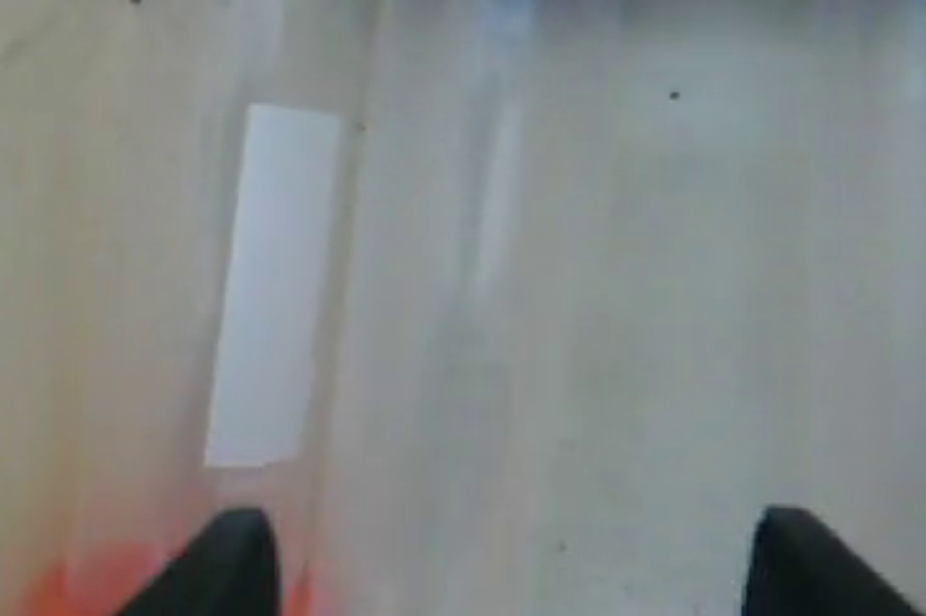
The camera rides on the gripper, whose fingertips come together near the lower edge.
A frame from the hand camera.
(1) Work out how the tool tip must move in its own frame to touch the orange-capped tube near (x=257, y=291). I need it in m.
Solution: The fingertips need to go 0.032 metres to the left, 0.014 metres up and 0.046 metres forward.
